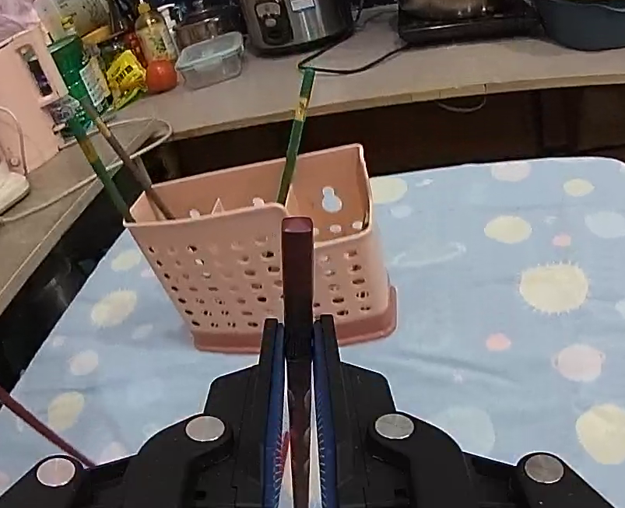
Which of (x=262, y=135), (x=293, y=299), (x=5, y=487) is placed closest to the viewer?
(x=293, y=299)

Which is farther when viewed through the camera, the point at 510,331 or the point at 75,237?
the point at 75,237

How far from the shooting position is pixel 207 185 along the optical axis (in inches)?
15.40

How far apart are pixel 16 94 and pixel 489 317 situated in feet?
2.737

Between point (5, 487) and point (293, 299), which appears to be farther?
point (5, 487)

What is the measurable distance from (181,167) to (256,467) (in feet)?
3.242

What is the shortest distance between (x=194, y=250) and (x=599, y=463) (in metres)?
0.325

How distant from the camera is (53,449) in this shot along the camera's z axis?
0.373 m

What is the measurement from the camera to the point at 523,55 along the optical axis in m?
0.723

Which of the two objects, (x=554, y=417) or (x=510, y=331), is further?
(x=510, y=331)

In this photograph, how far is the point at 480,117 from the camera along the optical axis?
0.805 m

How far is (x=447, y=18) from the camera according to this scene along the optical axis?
2.687ft

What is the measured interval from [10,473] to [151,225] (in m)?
0.285

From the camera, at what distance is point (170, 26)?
1180 millimetres

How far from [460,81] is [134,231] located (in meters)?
0.555

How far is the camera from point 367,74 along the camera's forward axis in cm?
79.9

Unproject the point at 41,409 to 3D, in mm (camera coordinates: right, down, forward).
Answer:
(-270, 162, 414)

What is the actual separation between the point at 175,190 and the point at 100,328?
8.20 inches

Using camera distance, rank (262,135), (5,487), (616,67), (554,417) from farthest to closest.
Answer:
(262,135) → (616,67) → (5,487) → (554,417)

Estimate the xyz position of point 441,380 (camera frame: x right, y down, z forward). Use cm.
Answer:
(9.6, 9.5, 34.2)

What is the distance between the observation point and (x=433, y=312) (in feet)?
1.305

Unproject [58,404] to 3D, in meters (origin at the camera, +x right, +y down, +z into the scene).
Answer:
(-0.249, 0.154, 0.416)

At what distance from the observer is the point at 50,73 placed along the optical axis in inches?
29.46
